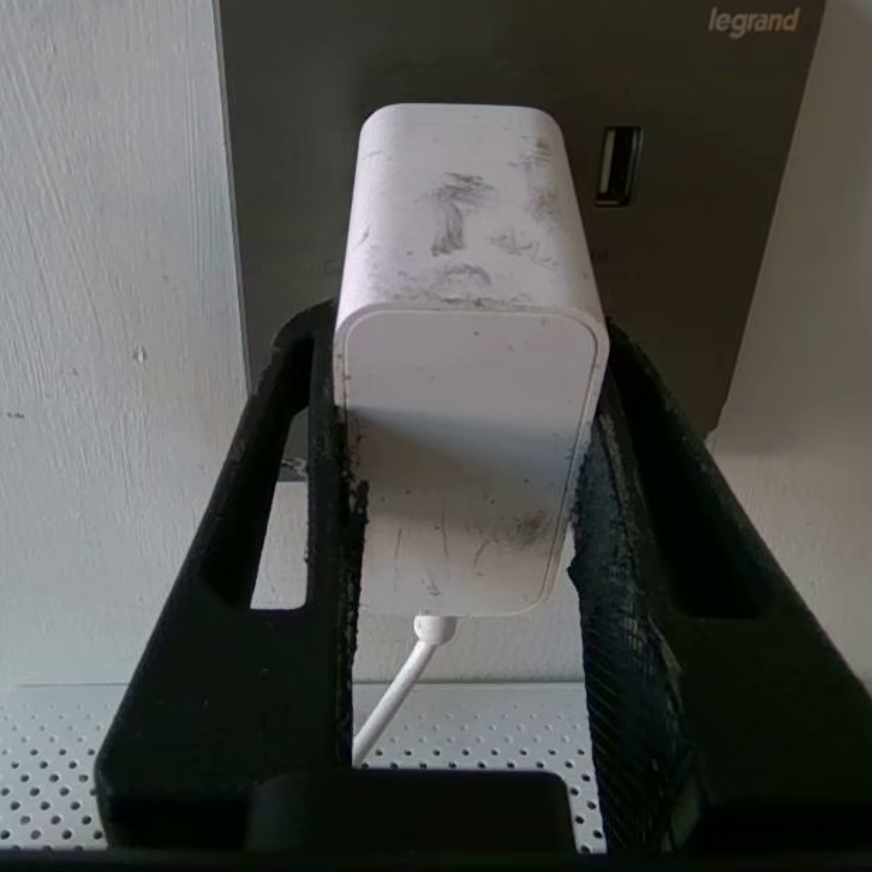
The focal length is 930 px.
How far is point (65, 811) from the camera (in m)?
0.195
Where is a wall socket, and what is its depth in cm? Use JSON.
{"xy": [710, 136], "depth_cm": 14.4}
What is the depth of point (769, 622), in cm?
7.7
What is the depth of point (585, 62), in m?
0.138
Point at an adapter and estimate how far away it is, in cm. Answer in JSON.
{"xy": [468, 351], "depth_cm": 10.1}
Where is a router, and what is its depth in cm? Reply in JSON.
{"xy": [4, 759], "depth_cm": 20.2}
